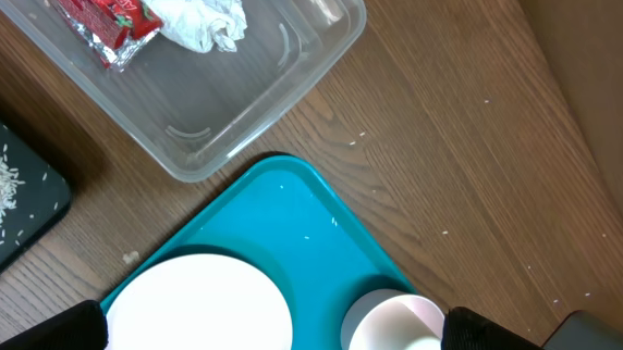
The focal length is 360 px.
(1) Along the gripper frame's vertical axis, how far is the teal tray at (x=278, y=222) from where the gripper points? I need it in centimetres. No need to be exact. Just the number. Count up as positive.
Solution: -11
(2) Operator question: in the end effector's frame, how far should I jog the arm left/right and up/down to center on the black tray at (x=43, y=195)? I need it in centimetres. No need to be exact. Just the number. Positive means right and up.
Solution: (-20, -6)
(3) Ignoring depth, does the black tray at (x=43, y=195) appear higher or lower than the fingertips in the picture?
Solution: higher
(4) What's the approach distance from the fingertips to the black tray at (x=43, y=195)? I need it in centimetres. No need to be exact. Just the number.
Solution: 21
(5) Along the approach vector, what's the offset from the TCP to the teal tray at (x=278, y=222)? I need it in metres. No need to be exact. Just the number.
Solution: 0.25
